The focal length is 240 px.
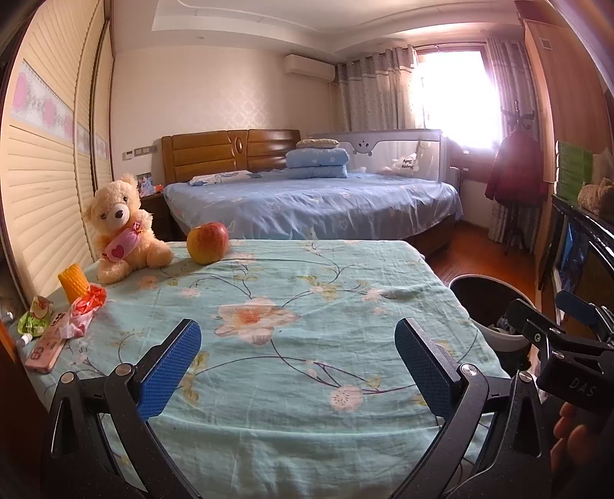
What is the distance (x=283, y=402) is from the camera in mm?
181

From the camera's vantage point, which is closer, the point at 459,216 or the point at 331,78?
the point at 459,216

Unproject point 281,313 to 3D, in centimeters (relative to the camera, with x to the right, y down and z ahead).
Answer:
(-1.9, 8.1, 30.9)

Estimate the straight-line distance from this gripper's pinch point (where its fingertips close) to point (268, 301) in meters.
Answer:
0.214

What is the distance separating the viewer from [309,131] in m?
3.072

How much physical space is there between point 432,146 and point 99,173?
2.704 m

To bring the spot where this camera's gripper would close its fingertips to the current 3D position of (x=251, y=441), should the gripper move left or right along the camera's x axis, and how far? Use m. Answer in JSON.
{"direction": "left", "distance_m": 0.035}

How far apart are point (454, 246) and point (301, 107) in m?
2.639

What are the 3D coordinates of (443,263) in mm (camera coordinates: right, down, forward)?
(1042, 78, 1438)

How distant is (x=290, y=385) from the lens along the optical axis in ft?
0.655

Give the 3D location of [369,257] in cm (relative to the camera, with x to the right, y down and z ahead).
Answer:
(14.6, 1.1, 45.3)

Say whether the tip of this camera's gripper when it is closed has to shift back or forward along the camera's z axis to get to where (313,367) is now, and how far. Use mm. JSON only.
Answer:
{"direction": "forward", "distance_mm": 89}

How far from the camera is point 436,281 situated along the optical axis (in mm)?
349

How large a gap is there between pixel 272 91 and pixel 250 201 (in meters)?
2.694

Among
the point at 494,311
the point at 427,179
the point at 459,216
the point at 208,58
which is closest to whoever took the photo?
the point at 494,311

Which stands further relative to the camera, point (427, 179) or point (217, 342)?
point (427, 179)

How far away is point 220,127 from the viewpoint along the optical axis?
2.367m

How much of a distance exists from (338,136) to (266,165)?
942 mm

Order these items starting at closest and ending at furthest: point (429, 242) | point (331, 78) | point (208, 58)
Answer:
point (429, 242) → point (208, 58) → point (331, 78)

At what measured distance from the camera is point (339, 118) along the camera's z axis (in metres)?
3.121

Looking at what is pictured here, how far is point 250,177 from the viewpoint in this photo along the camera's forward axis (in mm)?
2217

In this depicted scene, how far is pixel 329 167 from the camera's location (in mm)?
1868

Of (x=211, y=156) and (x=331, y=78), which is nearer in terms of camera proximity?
(x=211, y=156)

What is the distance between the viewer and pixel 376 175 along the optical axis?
2073mm

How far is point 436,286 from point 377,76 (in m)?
3.220

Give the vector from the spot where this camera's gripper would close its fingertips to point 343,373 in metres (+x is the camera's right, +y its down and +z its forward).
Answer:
(0.048, 0.084, 0.078)

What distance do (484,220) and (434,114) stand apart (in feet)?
4.477
